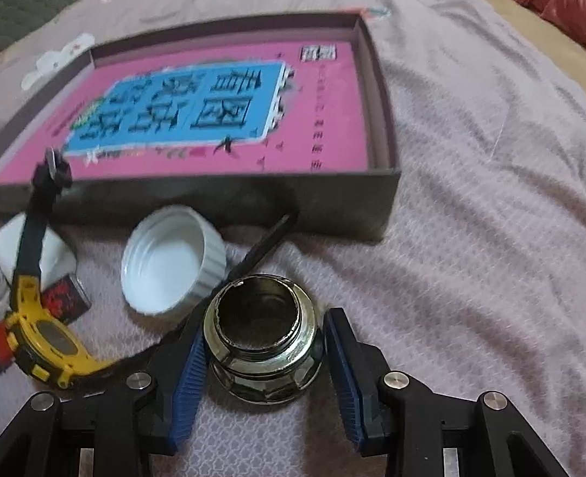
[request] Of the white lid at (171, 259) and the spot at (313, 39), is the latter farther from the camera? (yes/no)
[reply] yes
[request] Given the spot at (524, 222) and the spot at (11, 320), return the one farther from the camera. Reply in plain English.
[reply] Of the pair the spot at (524, 222) and the spot at (11, 320), the one farther out is the spot at (524, 222).
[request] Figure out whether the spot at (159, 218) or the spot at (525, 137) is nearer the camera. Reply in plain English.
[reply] Depth-wise, of the spot at (525, 137) and the spot at (159, 218), the nearer is the spot at (159, 218).
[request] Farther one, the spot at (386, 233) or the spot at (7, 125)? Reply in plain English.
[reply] When the spot at (386, 233) and the spot at (7, 125) are compared by camera distance, the farther is the spot at (7, 125).
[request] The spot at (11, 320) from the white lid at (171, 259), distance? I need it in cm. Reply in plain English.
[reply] The segment joining the spot at (11, 320) and the white lid at (171, 259) has a length of 8.1 cm.
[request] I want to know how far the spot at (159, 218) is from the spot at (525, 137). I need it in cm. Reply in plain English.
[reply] The spot at (159, 218) and the spot at (525, 137) are 24.3 cm apart.
